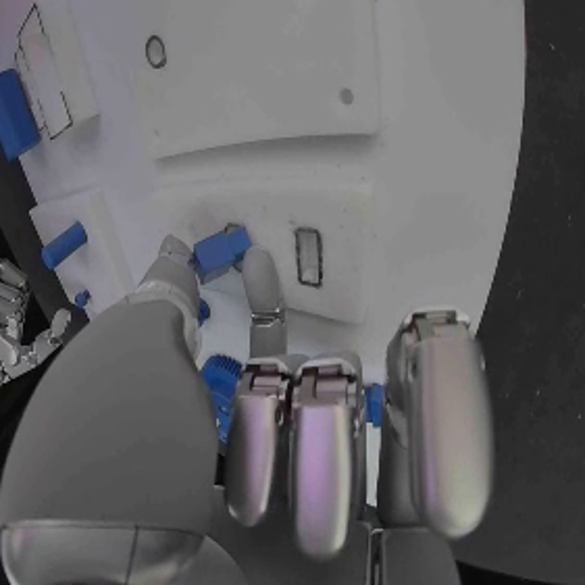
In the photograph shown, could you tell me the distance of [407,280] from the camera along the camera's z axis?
0.378 feet

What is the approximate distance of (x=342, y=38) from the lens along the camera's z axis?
77 mm

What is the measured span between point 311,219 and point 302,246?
0.035 feet

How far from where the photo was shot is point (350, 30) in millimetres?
75

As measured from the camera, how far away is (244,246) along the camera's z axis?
0.12 m

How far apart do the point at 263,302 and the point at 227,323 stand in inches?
2.29

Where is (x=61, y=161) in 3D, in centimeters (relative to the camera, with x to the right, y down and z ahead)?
(-17.7, -9.2, 16.7)

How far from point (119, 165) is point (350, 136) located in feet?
0.44

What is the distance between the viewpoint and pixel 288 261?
0.408 ft

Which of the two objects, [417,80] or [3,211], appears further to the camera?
[3,211]

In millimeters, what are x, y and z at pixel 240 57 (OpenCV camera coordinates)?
(-15, -68, 89)

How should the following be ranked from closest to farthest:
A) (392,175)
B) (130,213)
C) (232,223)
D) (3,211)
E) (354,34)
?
(354,34) < (392,175) < (232,223) < (130,213) < (3,211)

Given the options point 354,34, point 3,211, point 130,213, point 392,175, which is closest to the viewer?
point 354,34

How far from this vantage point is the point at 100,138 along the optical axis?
0.14m

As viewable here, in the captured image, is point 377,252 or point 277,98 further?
point 377,252

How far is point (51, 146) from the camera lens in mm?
163

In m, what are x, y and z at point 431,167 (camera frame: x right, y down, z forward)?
(0.049, -0.035, 0.092)

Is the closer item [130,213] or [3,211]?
[130,213]

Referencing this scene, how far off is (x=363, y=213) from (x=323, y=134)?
26 mm

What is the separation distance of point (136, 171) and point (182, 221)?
44mm

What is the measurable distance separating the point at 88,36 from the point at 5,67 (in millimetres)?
145

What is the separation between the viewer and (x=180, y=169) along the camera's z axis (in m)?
0.13

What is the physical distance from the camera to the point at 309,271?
0.12 metres
